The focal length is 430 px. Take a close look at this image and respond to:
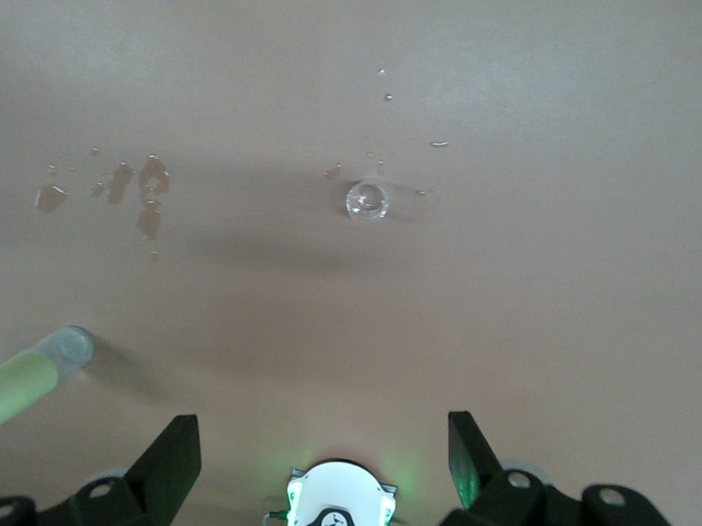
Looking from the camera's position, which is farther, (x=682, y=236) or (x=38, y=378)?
(x=38, y=378)

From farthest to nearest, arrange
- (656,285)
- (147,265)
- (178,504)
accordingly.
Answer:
1. (147,265)
2. (656,285)
3. (178,504)

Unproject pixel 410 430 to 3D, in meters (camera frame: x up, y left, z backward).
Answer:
(-0.271, -0.094, -0.694)

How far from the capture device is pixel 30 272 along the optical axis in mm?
677

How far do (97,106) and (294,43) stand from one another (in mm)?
292

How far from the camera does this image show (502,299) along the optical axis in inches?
23.92

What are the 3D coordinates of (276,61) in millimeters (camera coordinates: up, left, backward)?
(260, 98, -539)

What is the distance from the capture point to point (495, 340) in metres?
0.628

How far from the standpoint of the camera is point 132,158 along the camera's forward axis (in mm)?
600

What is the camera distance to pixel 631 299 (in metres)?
0.586

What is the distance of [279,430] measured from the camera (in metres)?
0.723

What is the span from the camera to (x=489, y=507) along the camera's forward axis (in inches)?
3.73

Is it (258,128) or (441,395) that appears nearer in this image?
(258,128)

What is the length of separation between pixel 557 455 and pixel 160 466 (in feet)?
2.380

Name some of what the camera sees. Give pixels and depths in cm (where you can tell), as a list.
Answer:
- squat clear cup (368, 198)
- tall yellow-green bottle (38, 372): 60.5 cm

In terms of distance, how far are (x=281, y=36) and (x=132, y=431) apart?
0.702 metres

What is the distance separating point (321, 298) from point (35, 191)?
1.508 ft

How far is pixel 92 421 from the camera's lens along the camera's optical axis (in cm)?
76.2
